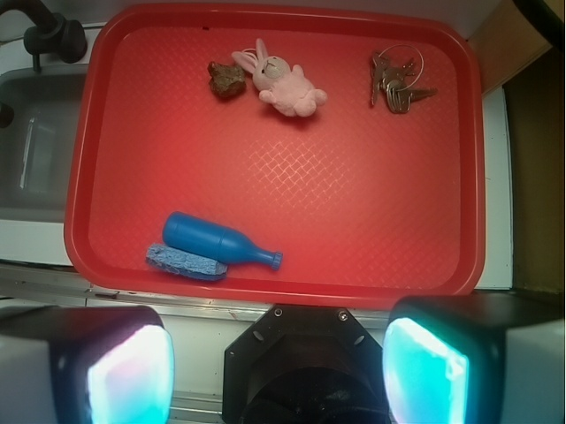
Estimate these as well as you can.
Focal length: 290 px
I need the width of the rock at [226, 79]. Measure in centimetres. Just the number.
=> 3.6
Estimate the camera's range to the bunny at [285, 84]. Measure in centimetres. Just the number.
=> 27.1
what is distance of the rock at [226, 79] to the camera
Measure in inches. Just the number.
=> 11.0
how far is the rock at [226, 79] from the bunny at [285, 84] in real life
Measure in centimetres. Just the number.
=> 5.7
